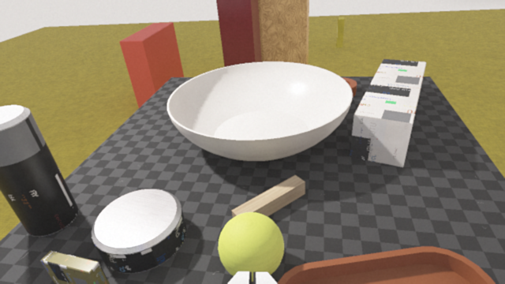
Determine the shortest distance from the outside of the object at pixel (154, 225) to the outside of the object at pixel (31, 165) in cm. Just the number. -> 5.1
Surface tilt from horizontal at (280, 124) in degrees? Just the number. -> 0
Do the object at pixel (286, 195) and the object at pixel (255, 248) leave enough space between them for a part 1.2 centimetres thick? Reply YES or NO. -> YES
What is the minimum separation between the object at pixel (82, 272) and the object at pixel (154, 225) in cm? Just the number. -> 1.1
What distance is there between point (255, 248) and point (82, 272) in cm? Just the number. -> 14.6
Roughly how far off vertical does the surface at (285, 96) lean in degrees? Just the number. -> 49
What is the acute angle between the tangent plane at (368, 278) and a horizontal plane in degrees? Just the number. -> 0
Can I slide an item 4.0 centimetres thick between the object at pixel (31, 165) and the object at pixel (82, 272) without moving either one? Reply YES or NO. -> YES
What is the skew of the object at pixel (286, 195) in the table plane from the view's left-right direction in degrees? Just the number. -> 36
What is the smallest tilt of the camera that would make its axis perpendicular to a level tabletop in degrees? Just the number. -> 58
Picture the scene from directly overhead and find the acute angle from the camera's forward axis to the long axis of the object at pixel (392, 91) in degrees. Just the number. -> 31
